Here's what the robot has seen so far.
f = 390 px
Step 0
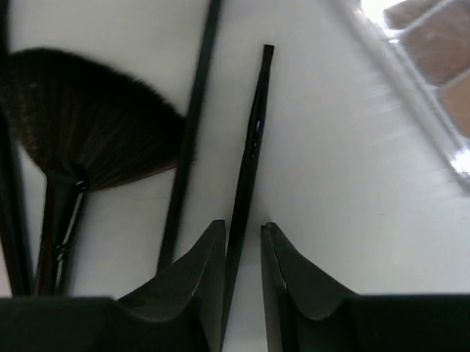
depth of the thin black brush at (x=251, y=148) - 13.8 centimetres.
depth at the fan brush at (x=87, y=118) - 13.4 centimetres.
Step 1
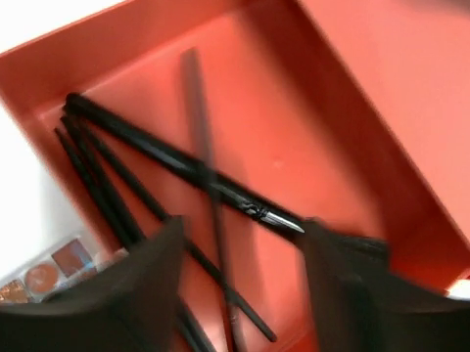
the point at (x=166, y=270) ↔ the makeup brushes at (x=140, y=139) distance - 11.0 centimetres.
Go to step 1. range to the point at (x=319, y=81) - 23.3 centimetres.
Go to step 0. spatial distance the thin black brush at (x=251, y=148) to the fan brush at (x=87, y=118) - 5.8 centimetres.
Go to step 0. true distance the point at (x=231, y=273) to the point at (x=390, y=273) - 6.3 centimetres.
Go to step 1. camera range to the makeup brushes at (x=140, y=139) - 20.1 centimetres.
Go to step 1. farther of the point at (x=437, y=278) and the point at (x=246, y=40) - The point at (x=246, y=40).
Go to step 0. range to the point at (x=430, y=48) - 11.3 centimetres.
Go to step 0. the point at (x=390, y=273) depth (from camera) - 14.8 centimetres.
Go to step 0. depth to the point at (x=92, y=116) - 13.3 centimetres.
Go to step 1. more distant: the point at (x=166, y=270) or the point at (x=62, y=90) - The point at (x=62, y=90).
